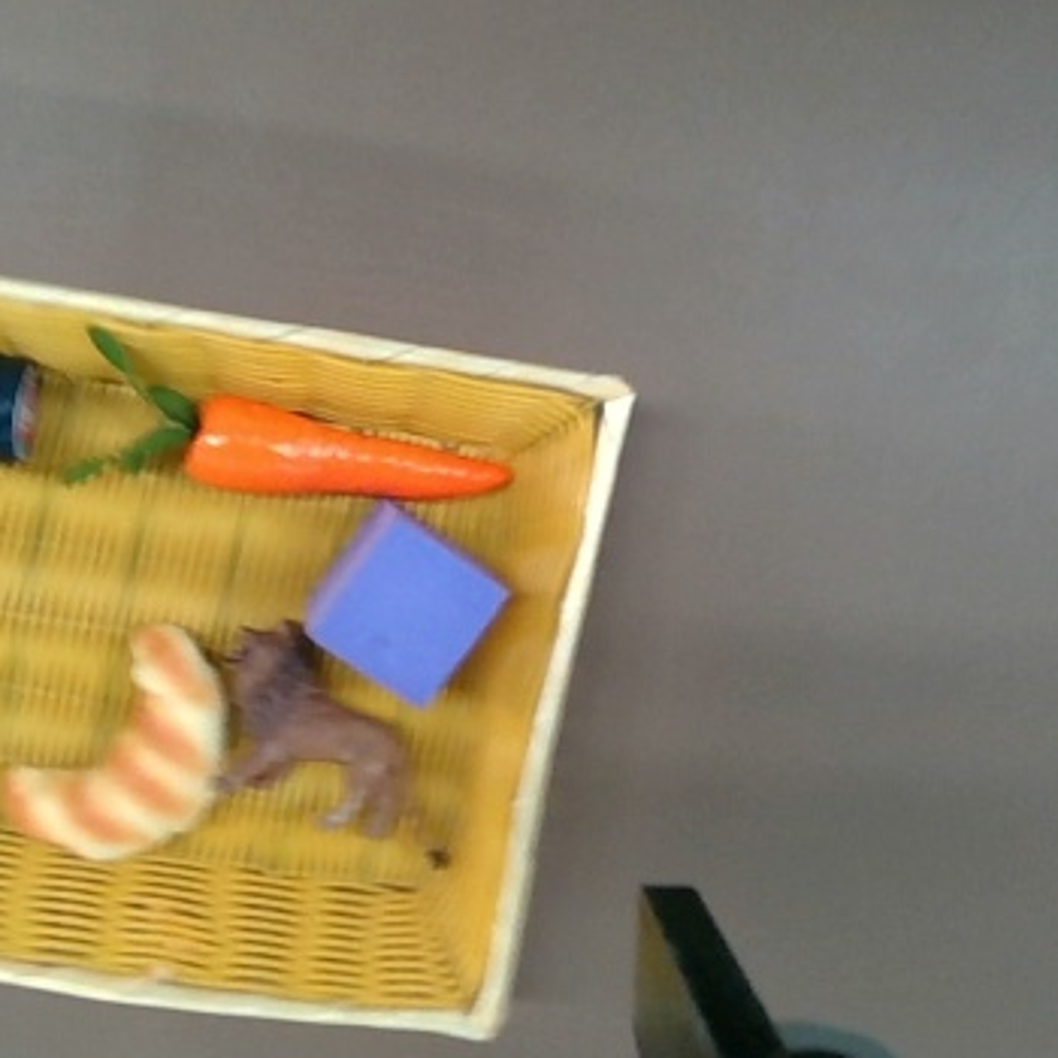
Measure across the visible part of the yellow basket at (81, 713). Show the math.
Physical size ≈ 28.4 cm
Edges: (37, 987), (148, 307)
Size in the image = sqrt((148 - 37)^2 + (987 - 307)^2) = 689 px
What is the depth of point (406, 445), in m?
0.518
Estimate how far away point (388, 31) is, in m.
0.526
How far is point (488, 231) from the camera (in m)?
0.537
